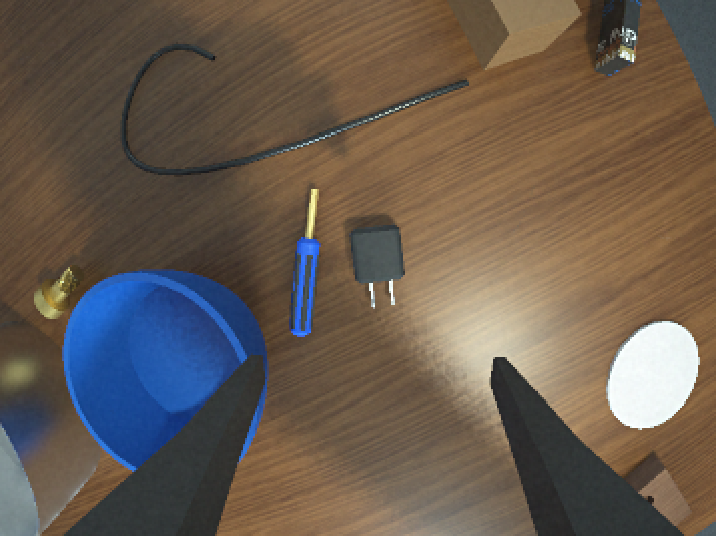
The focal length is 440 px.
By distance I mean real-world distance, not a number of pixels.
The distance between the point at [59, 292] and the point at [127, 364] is 80 mm.
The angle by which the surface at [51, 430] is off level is 88°.
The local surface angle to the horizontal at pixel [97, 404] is 84°.
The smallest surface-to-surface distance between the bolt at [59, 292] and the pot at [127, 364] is 41 mm.
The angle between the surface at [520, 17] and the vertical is 89°.
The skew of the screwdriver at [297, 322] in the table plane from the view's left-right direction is 83°.
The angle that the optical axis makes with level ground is 81°.
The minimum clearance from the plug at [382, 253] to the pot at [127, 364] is 71 mm.
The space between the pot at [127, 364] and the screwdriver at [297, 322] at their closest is 20 mm.
